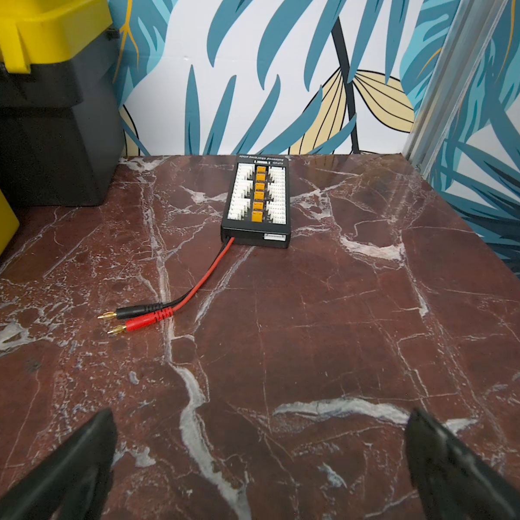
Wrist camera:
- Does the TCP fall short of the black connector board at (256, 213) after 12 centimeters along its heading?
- Yep
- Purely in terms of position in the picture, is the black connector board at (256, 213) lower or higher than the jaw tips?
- Higher
